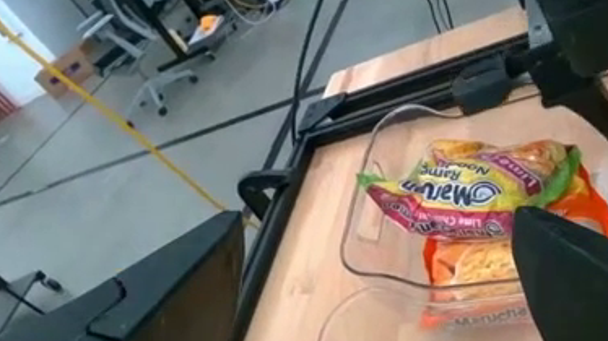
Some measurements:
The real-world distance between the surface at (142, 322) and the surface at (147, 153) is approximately 3.70 m.
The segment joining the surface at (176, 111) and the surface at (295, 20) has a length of 1.13 m.
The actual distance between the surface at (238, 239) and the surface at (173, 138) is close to 3.60 m.
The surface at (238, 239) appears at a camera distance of 0.10 m.
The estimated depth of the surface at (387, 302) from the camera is 0.44 m.
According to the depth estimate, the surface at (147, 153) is 3.61 m from the camera.
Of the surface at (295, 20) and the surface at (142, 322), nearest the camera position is the surface at (142, 322).
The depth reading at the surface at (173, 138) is 3.59 m.
